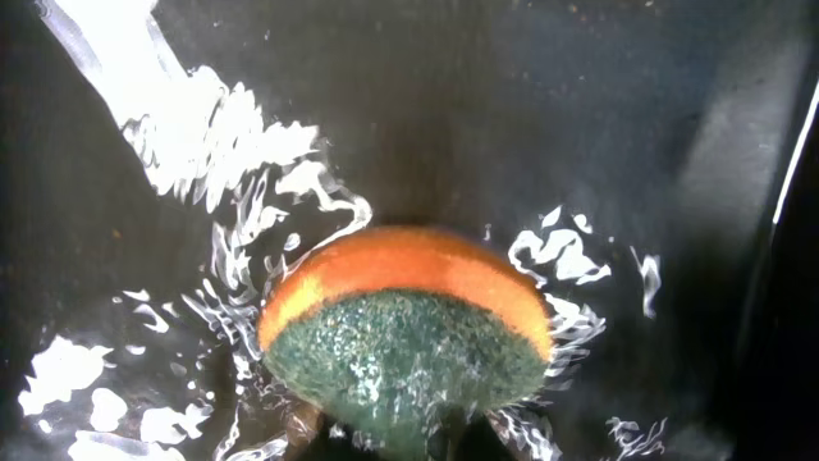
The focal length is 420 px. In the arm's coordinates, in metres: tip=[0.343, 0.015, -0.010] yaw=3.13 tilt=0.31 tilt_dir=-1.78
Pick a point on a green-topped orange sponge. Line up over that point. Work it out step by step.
Green-topped orange sponge: at (405, 320)
Where the gripper would land: (406, 372)
Gap right in the picture ≈ -0.001 m
Gap up in the picture ≈ 0.019 m
Picture right, in the arm's axes = (cos(yaw), sin(yaw)) = (cos(3.13), sin(3.13)) = (-1.000, 0.012)
Picture up, in the arm's axes = (-sin(yaw), cos(yaw)) = (-0.012, -1.000)
Move = gap right × picture right + gap up × picture up = -0.001 × (-1.000, 0.012) + 0.019 × (-0.012, -1.000) = (0.001, -0.019) m
Target = tip + move = (0.343, 0.015) + (0.001, -0.019) = (0.344, -0.004) m
Distance to move = √(0.001² + (-0.019)²) = 0.019 m
Lined up already (within 0.02 m)? 0.019 < 0.02, so yes
